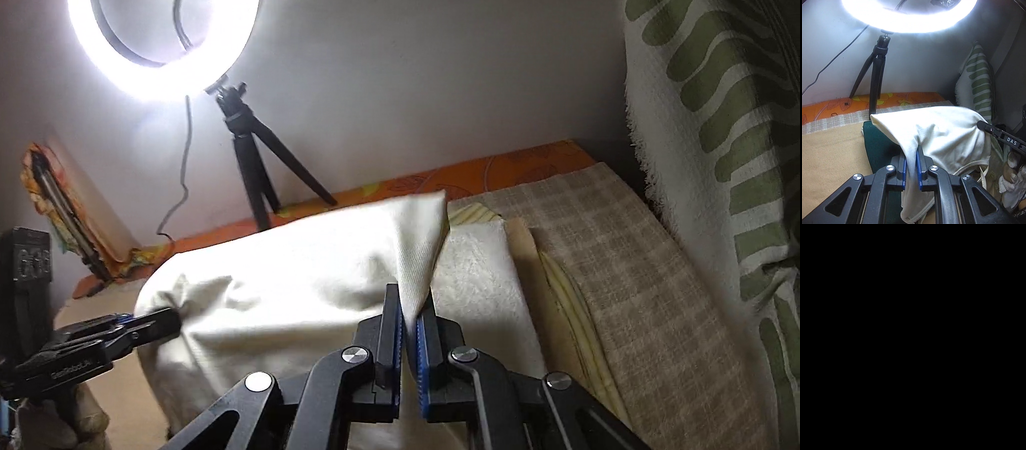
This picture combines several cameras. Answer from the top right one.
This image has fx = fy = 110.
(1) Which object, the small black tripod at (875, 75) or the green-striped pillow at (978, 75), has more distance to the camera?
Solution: The green-striped pillow
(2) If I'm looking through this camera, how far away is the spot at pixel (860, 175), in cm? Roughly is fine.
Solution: 6 cm
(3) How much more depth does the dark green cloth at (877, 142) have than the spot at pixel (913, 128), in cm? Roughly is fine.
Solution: 3 cm
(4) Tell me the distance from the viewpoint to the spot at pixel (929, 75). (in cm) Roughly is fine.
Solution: 45 cm
